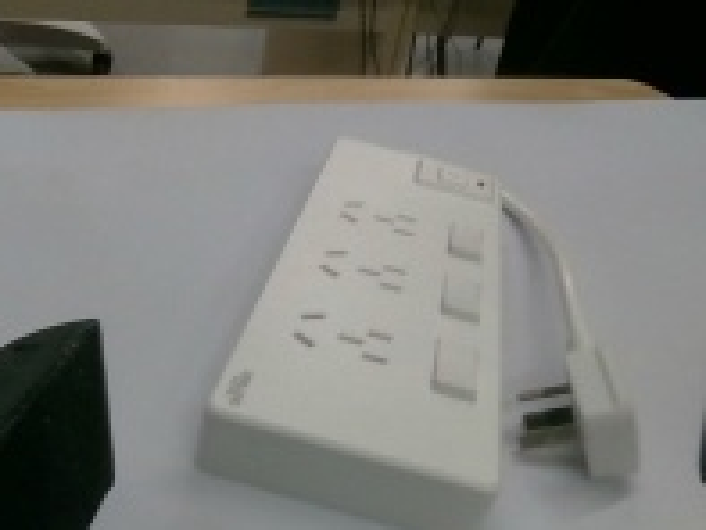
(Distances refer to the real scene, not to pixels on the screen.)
how far point column 30, row 180 from point column 37, row 316
Tell me briefly.
Answer: It's about 0.100 m.
Say the depth of point column 30, row 180. Tell me briefly.
Answer: Roughly 0.346 m.
What distance is point column 349, row 270 from the camera at? Tell me briefly.
Answer: Its depth is about 0.291 m.
